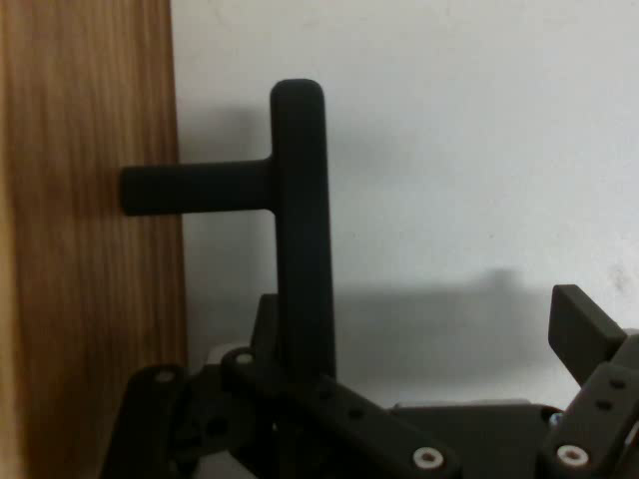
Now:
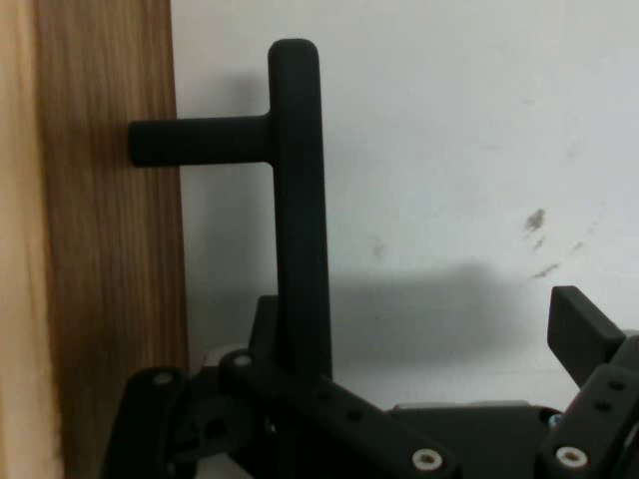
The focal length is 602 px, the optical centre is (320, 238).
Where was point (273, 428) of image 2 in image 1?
moved
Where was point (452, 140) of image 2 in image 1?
out of view
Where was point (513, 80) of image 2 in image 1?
out of view
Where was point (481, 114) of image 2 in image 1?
out of view
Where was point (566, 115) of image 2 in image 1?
out of view
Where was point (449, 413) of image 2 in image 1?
on the gripper
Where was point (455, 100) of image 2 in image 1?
out of view
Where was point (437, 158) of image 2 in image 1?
out of view
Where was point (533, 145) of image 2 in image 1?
out of view
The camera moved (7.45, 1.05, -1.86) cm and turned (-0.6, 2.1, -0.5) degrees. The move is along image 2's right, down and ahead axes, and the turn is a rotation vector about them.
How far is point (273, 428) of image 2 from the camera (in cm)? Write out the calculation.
Match in image 1: it moved, so can't triangulate
Depth ≈ 12.3 cm
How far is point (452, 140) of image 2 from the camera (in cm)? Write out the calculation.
Match in image 1: out of view, so can't triangulate
Depth ≈ 23.7 cm
